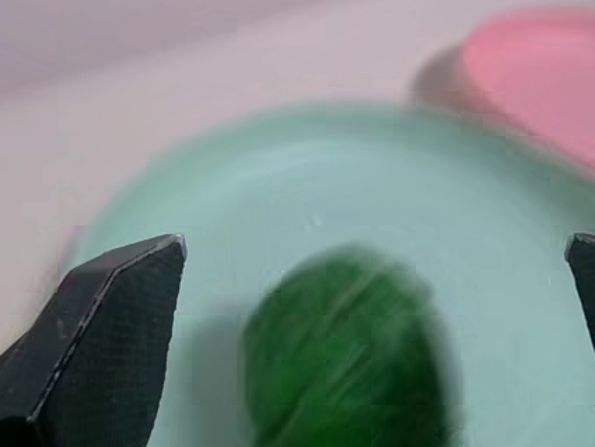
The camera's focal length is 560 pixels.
point (56, 342) camera depth: 0.066 m
distance point (119, 366) to point (311, 429): 0.057 m
front-most of point (315, 293), point (119, 366): point (119, 366)
point (311, 429) depth from viewpoint: 0.119 m
distance from camera to point (438, 135): 0.241 m
range to point (41, 273): 0.196 m
point (524, 191) distance from viewpoint: 0.224 m
